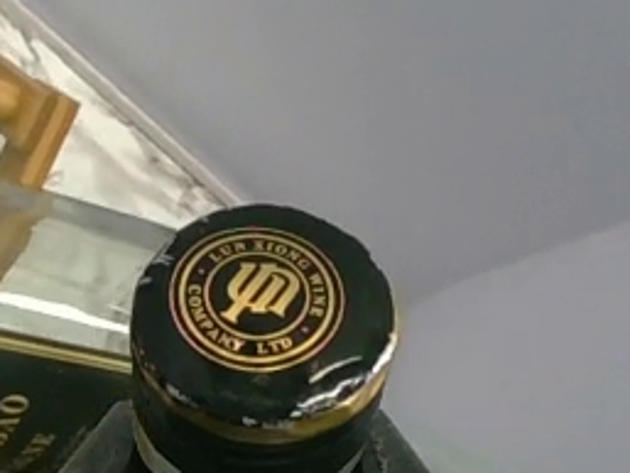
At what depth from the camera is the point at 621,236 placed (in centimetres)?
73.9

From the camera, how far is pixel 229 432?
94 millimetres

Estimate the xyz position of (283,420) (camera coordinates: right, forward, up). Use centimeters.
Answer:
(-0.3, 9.3, -1.8)

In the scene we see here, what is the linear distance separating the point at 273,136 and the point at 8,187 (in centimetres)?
48.2

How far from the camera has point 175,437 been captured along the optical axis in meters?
0.100

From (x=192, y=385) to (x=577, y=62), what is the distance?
1.964 feet

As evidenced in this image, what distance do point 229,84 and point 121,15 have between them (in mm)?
89

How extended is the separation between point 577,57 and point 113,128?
12.65 inches

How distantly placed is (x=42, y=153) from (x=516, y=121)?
453mm

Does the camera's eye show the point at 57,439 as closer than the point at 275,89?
Yes

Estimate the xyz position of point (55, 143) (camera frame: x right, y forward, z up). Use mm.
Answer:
(-83, 308, 29)

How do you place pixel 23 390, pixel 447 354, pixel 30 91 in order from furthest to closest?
pixel 447 354, pixel 30 91, pixel 23 390

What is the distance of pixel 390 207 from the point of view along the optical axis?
77.2 centimetres

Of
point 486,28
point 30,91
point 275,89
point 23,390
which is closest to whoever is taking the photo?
point 23,390

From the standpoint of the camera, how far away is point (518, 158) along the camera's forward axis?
2.345 ft

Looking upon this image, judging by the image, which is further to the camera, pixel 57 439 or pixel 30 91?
pixel 30 91

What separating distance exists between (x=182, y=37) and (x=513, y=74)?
0.229 m

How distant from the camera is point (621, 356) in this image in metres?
0.679

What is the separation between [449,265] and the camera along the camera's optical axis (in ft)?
2.663

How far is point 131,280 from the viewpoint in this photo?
0.265 meters

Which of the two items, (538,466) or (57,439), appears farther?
(538,466)

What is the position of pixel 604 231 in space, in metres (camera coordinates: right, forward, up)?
(0.225, 0.754, 0.003)

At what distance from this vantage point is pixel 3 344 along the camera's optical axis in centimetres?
23.0
